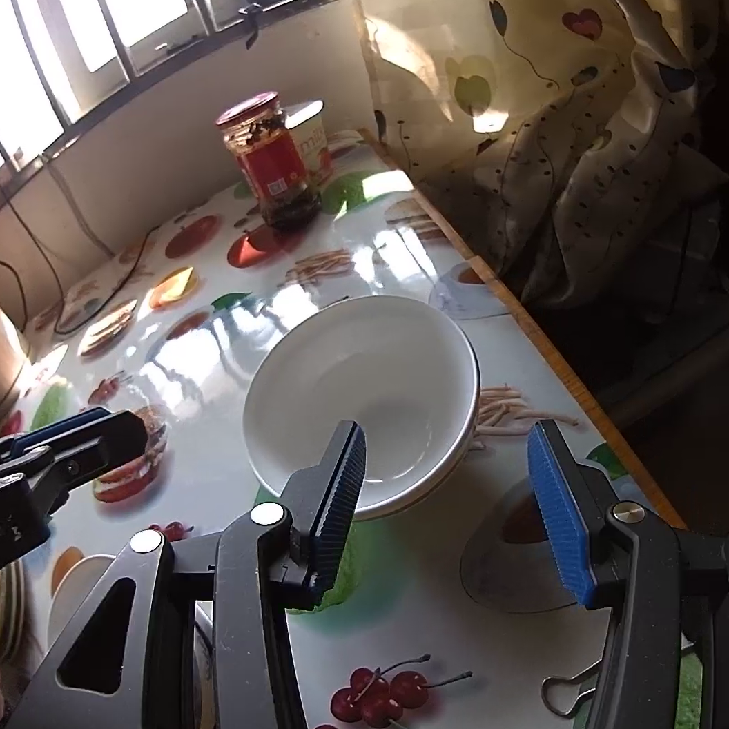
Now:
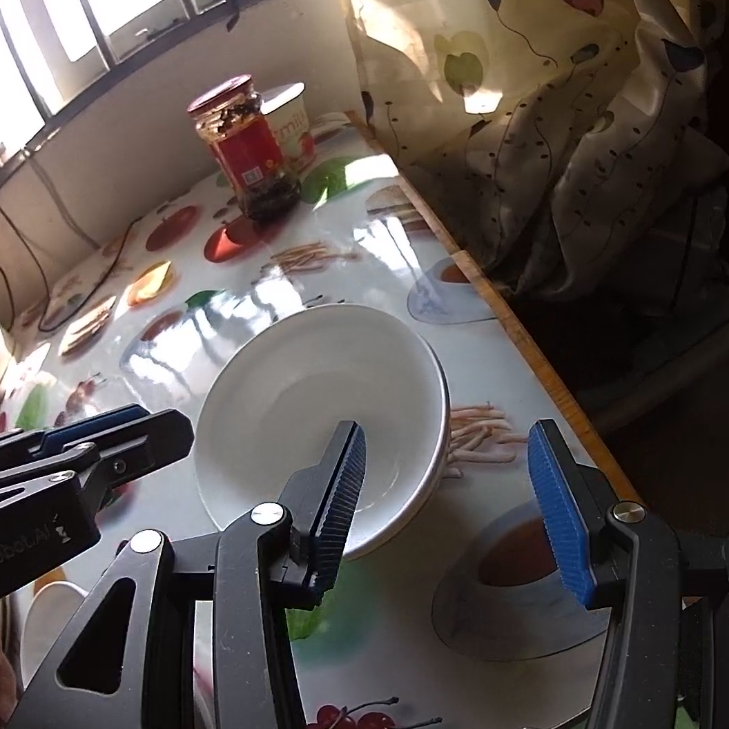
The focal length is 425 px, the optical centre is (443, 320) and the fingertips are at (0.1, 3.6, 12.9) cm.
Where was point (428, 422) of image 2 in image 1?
[459, 397]
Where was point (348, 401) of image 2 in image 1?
[387, 381]
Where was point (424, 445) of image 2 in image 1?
[454, 418]
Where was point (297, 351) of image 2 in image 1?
[338, 338]
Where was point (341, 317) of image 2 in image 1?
[377, 308]
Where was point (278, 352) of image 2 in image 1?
[319, 339]
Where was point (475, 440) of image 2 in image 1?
[495, 417]
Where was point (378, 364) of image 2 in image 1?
[413, 347]
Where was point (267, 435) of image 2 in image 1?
[309, 414]
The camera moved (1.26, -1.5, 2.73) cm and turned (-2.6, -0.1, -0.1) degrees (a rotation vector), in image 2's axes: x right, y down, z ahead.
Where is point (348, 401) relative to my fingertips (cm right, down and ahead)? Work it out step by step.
In image 1: (387, 381)
Lens distortion: small
Without the rotation = (387, 381) rotated by (2.6, 0.1, 0.1) degrees = (388, 361)
Disparity in x = 388 − 348 = 40 px
Pixels from centre = 388 − 443 = -55 px
Depth = (focal length × move right − pixels from centre × move ahead) ÷ disparity = (425 × 1.26 − (-55) × 2.73) ÷ 40 = (535.5 − (-150.15)) ÷ 40 = 685.65 ÷ 40 = 17.1 cm
Right of the camera = (x − centre x) × depth ÷ focal length = (348 − 443) × 17.1 ÷ 425 = -3.8 cm
Down from the camera = (y − centre y) × depth ÷ focal length = (401 − 320) × 17.1 ÷ 425 = 3.3 cm
Offset = (right, down, depth) − fingertips = (-3.8, 3.3, 17.1) − (0.1, 3.6, 12.9) = (-3.9, -0.3, 4.2) cm
Between the fingers? no
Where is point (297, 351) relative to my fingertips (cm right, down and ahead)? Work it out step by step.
In image 1: (338, 338)
Lens distortion: too large to triangulate
Estimated depth ≈ 18.3 cm
Right of the camera ≈ -6.6 cm
Down from the camera ≈ 1.4 cm
Offset = (right, down, depth) − fingertips = (-6.6, 1.4, 18.3) − (0.1, 3.6, 12.9) = (-6.7, -2.2, 5.4) cm
Between the fingers? no
